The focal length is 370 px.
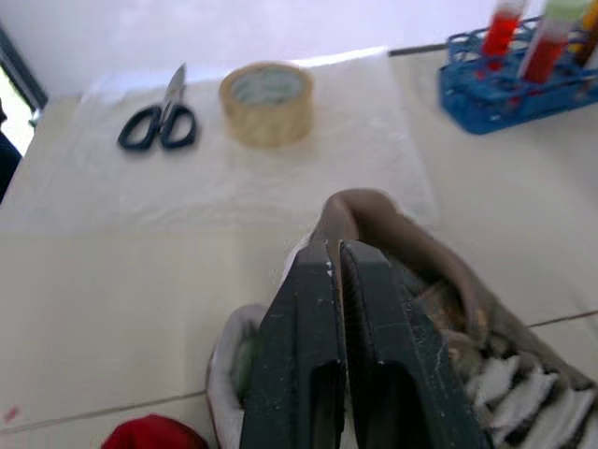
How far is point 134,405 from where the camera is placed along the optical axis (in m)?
0.231

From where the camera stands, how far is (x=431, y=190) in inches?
13.51

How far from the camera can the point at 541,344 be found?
186 millimetres

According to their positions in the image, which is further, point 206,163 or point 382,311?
point 206,163

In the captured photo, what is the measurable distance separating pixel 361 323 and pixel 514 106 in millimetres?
415

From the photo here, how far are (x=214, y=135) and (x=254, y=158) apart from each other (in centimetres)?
6.4

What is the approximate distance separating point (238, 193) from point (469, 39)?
0.327 m

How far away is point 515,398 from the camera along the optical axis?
6.48 inches

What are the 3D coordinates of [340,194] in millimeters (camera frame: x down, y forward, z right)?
(-16, 191, 21)

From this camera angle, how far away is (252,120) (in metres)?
0.379

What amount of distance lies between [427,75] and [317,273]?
0.470 meters

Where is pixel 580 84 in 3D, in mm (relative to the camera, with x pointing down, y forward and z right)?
(-151, 392, 302)

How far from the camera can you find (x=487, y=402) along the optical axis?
0.531 feet

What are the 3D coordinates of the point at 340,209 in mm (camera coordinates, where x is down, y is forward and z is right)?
(-8, 184, 20)

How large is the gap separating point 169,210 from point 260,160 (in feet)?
0.347

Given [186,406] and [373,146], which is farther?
[373,146]

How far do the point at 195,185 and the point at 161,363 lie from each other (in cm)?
17.3

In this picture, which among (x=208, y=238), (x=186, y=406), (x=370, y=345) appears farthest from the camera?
(x=208, y=238)

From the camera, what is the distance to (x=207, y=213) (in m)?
0.335

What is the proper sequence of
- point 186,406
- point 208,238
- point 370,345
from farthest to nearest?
point 208,238
point 186,406
point 370,345

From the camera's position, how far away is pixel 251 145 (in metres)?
0.398

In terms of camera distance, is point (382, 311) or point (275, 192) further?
point (275, 192)

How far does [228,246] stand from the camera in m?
0.311
